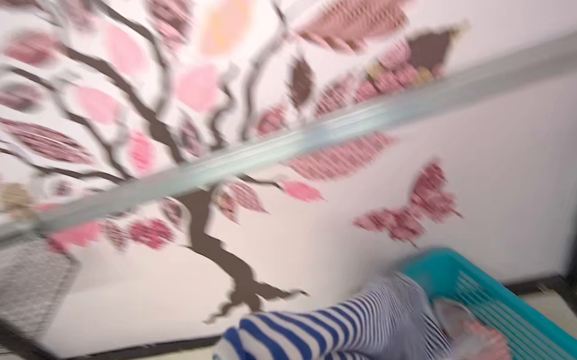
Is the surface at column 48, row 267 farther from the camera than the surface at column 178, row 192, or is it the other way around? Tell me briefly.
I'd go with the surface at column 48, row 267.
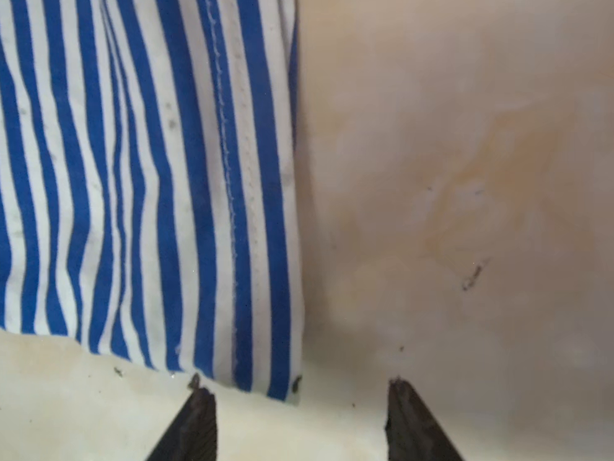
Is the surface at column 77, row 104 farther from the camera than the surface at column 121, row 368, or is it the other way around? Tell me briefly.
I'd go with the surface at column 121, row 368.
